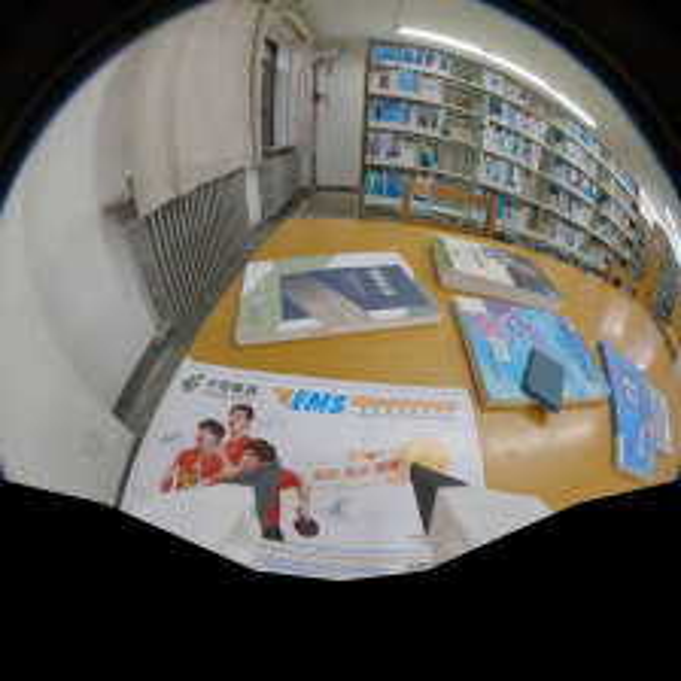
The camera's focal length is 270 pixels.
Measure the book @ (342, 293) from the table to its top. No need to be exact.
2 centimetres
